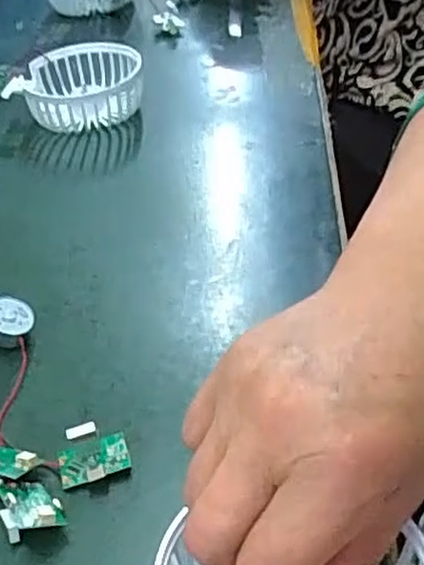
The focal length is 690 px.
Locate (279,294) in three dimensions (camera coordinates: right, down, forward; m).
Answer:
(0.035, 0.008, 0.371)

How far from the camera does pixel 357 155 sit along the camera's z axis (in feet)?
2.44

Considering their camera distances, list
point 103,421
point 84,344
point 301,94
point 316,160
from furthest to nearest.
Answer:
point 301,94, point 316,160, point 84,344, point 103,421

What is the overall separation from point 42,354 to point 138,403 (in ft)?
0.21

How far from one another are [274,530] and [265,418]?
0.03 meters

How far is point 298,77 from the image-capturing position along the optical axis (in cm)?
55.8

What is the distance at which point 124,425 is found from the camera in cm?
30.4

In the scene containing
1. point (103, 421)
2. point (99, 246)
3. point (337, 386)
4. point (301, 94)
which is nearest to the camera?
point (337, 386)

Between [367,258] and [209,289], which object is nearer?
[367,258]

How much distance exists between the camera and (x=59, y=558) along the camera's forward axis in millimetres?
255

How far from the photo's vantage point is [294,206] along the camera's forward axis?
0.43m

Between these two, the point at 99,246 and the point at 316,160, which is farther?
the point at 316,160

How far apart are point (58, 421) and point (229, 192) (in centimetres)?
19.9

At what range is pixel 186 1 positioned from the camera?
0.70m

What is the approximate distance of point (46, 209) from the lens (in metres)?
0.45

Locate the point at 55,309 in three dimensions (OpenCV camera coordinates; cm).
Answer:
(-8.6, 1.6, 37.5)

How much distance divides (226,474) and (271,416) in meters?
0.02

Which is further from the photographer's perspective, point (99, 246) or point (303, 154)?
point (303, 154)

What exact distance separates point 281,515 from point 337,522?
1.5cm

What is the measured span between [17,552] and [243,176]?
0.29 m

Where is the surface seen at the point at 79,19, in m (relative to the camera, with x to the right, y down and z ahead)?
(-0.125, -0.238, 0.679)

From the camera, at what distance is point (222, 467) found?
0.20 metres

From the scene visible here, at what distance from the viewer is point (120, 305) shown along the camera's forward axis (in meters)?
0.37
